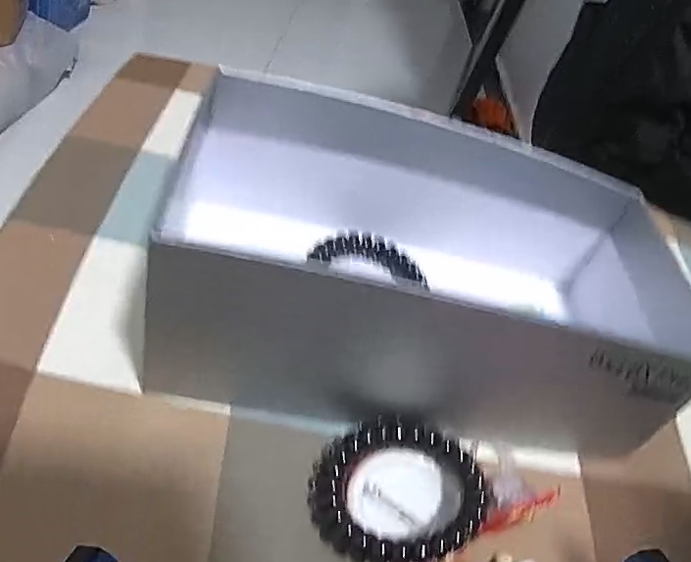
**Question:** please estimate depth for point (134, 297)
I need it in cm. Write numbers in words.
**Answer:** twenty centimetres

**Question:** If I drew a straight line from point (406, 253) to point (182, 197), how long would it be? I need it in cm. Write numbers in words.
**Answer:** ten centimetres

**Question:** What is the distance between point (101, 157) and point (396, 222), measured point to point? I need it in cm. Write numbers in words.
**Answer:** thirteen centimetres

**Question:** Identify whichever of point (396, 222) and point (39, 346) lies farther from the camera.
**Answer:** point (396, 222)

